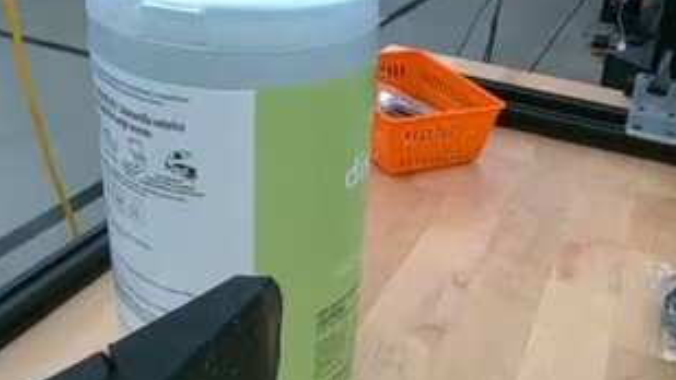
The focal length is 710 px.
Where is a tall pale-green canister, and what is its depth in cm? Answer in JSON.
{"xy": [235, 180], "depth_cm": 24.7}
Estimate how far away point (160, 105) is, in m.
0.23
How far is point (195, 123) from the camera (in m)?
0.24
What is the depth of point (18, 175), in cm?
215.5
